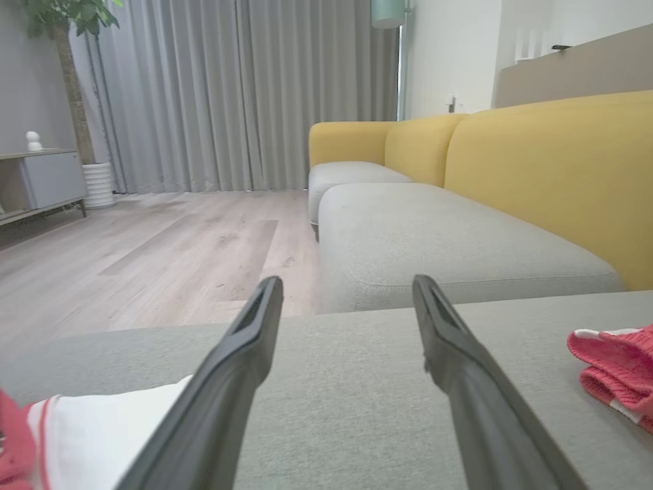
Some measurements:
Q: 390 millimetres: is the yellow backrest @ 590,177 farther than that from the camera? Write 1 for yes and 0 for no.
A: 1
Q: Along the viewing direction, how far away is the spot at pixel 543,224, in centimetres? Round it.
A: about 89 centimetres
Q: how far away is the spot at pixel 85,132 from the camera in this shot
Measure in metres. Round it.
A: about 2.78 metres
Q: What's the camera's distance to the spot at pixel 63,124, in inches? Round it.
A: about 112 inches
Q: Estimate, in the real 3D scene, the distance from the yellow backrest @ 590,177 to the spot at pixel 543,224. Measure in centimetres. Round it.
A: about 18 centimetres
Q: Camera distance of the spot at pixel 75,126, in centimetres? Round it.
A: about 274 centimetres
